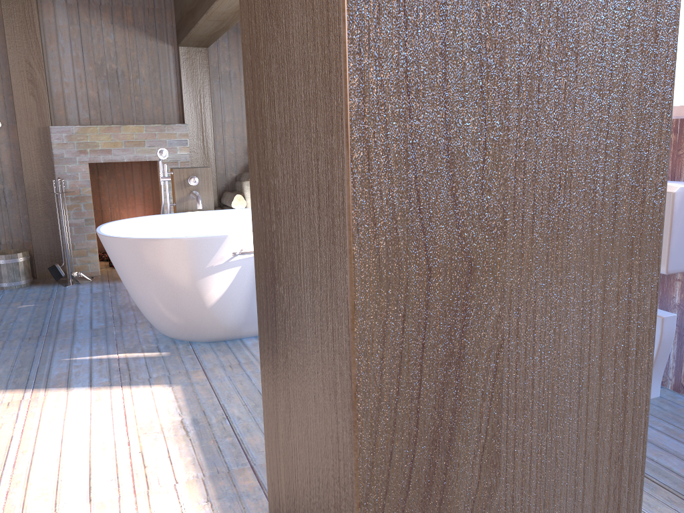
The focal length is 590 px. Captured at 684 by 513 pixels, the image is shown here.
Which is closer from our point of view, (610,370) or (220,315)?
(610,370)

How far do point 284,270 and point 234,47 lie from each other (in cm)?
554

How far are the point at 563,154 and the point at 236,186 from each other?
550 centimetres

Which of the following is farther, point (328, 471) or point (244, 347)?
point (244, 347)

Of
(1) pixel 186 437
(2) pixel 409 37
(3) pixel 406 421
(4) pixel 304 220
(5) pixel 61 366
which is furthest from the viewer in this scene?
(5) pixel 61 366

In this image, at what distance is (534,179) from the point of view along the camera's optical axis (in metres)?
0.39

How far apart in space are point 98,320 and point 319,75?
12.8 feet

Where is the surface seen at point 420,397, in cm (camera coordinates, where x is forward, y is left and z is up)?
(39, -5, -9)

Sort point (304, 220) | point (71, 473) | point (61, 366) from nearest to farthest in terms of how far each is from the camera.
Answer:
point (304, 220), point (71, 473), point (61, 366)

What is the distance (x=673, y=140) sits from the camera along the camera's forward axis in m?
2.47

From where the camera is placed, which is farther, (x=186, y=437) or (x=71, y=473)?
(x=186, y=437)

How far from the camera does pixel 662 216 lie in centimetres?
44

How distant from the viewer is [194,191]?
4.17 metres

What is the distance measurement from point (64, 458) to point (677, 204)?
252cm

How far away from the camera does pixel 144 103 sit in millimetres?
5356

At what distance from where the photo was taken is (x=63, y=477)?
2044mm

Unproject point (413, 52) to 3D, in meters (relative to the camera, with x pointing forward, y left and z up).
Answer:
(0.34, -0.04, 0.12)

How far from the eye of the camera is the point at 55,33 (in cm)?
499

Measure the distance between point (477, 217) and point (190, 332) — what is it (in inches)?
122

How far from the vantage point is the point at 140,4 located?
521 centimetres

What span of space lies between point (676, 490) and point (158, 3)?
17.3 ft

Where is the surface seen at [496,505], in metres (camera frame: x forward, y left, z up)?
(0.43, -0.11, -0.18)

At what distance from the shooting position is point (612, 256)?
0.43m
